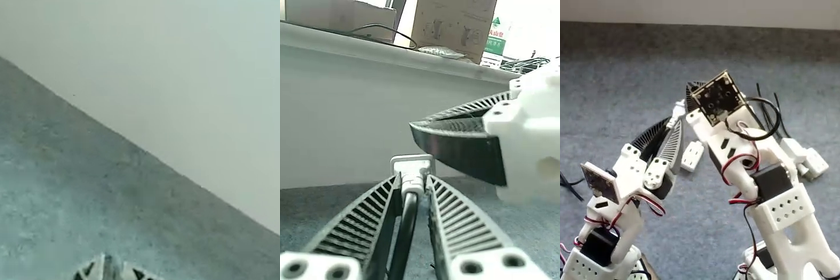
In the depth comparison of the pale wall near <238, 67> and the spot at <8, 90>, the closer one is the pale wall near <238, 67>.
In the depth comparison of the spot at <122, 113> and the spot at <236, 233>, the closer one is the spot at <236, 233>.
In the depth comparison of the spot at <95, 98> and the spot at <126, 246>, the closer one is the spot at <126, 246>.
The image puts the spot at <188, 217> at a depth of 448mm.
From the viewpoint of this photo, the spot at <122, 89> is 513mm away.
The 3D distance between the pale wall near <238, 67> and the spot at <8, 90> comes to 222mm.
